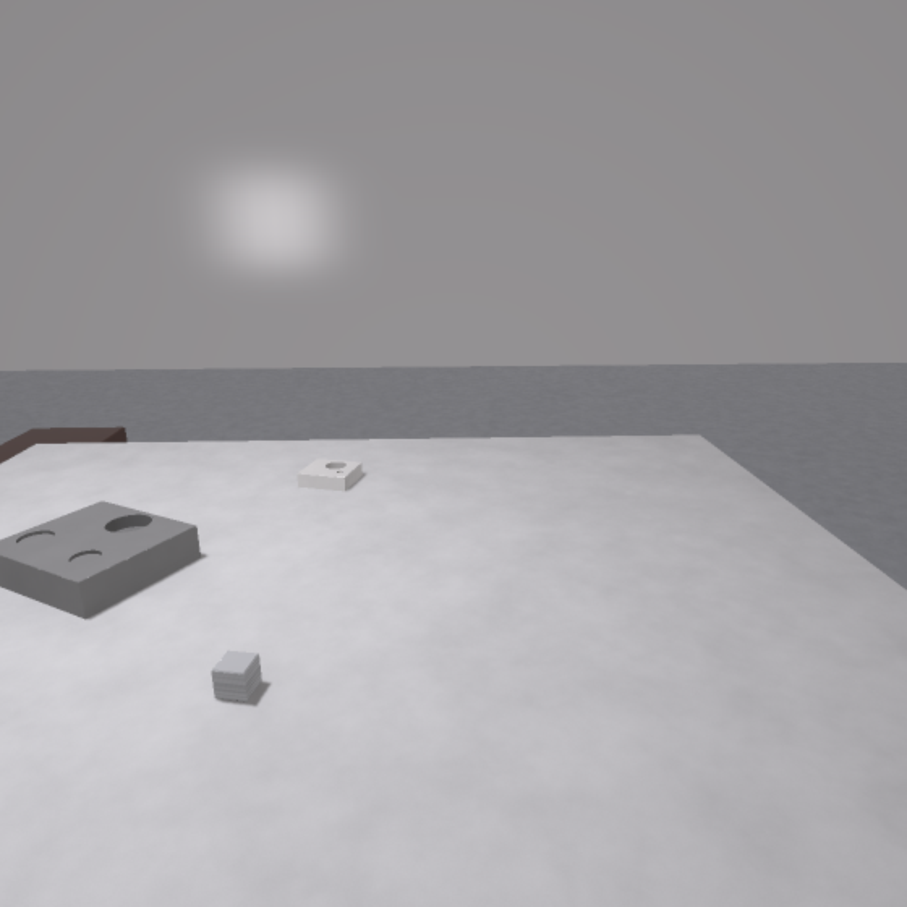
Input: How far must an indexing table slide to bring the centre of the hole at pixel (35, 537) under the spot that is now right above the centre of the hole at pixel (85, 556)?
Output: around 0.079 m
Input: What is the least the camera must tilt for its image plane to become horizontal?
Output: around 71°
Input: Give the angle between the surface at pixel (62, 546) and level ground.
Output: around 0°
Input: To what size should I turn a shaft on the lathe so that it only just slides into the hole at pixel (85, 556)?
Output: around 0.027 m
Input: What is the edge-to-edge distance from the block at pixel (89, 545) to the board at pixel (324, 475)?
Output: around 0.199 m
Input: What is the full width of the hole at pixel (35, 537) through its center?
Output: around 0.032 m
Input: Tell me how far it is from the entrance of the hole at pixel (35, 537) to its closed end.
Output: around 0.004 m
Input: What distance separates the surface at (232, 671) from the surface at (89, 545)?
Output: around 0.254 m
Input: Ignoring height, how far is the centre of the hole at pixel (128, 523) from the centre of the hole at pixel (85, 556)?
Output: around 0.073 m
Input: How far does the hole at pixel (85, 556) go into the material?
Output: around 0.004 m
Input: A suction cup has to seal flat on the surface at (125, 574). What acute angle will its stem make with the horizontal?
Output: around 0°
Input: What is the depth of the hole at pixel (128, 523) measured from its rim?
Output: around 0.013 m
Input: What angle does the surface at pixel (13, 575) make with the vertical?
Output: around 0°
